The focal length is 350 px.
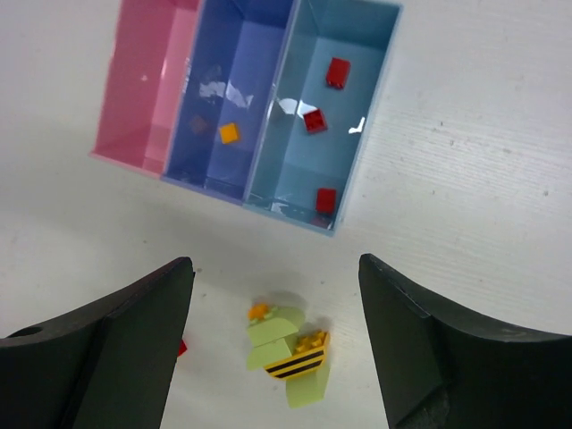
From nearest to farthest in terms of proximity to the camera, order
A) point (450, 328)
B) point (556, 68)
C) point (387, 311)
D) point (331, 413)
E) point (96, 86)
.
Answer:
point (450, 328) < point (387, 311) < point (556, 68) < point (331, 413) < point (96, 86)

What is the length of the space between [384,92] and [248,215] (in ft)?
0.561

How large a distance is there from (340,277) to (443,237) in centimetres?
9.9

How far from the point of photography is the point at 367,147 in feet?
1.044

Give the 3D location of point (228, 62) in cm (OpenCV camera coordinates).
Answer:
(-5.6, -14.5, 32.9)

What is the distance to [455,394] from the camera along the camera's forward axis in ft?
0.212

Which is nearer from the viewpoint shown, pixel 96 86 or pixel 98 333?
pixel 98 333

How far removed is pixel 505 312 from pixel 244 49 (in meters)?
0.335

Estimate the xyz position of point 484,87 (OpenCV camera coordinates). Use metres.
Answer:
(0.164, -0.108, 0.291)

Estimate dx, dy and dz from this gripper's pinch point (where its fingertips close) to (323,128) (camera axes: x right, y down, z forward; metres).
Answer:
(0.037, -0.098, 0.163)

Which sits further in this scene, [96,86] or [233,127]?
[96,86]

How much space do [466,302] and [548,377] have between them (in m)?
0.298

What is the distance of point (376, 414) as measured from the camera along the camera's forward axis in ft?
1.112

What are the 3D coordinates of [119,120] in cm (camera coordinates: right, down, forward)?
(-15.5, -8.9, 32.2)

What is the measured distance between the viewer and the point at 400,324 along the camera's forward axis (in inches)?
3.70

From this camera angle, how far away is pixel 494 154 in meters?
0.294

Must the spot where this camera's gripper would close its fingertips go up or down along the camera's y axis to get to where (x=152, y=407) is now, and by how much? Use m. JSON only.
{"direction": "down", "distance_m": 0.038}

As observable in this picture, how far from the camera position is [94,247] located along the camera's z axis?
1.316 ft

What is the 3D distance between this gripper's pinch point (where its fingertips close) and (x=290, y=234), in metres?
0.195

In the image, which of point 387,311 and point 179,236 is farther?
point 179,236

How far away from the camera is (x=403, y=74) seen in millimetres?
306

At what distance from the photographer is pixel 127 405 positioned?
89 mm

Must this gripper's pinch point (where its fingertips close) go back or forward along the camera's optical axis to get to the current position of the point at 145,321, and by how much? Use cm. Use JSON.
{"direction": "back", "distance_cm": 4.9}

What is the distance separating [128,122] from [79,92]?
10.6cm

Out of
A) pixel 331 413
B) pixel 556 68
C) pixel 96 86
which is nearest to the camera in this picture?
pixel 556 68

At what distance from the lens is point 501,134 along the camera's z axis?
0.956ft

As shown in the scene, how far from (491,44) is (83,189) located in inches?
16.87
